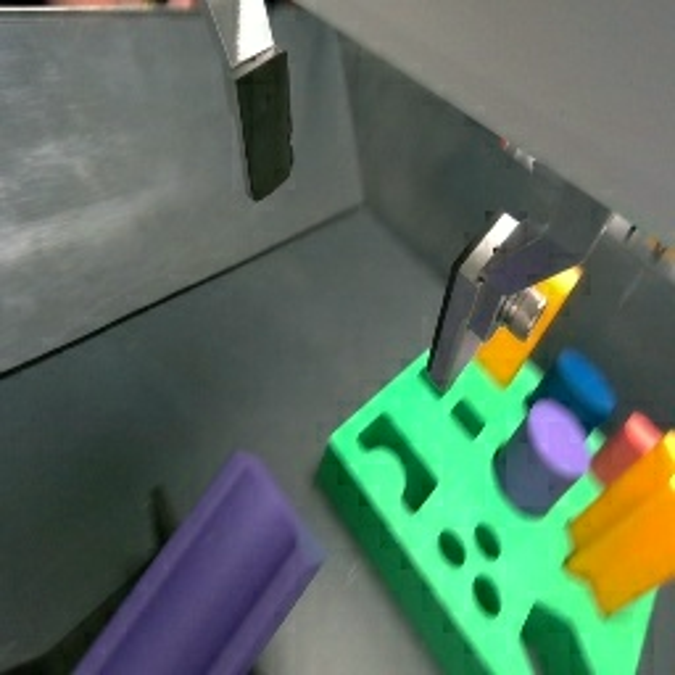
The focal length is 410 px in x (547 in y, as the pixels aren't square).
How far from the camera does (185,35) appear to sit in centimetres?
43.7

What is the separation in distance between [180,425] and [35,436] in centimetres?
10.5

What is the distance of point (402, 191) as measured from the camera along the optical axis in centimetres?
57.3

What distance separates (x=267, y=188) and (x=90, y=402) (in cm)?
26.3

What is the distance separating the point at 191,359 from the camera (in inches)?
15.23

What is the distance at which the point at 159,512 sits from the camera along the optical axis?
24.0 cm

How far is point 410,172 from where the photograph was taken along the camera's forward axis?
0.56 m

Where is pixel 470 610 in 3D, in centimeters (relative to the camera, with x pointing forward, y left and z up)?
(27.5, -9.5, -13.8)

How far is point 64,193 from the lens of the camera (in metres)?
0.36

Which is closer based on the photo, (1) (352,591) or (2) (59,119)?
(1) (352,591)

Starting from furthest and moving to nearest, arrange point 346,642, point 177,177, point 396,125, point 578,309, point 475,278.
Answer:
1. point 396,125
2. point 578,309
3. point 177,177
4. point 346,642
5. point 475,278

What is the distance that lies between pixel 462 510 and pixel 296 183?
1.169ft

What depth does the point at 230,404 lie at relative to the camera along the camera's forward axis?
37.3 centimetres

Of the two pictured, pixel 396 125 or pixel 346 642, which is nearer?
pixel 346 642

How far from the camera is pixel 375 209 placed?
0.61m

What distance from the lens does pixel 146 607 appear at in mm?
205

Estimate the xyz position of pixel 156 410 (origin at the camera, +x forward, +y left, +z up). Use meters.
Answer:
(0.350, 0.148, -0.047)

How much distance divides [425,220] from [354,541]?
0.35m

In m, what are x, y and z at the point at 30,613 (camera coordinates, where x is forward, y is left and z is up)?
(0.255, 0.187, -0.129)

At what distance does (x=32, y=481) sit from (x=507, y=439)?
0.38m

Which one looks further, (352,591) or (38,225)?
(38,225)

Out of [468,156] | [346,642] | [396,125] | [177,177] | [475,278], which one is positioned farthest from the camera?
[396,125]

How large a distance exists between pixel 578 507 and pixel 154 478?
35.0 centimetres
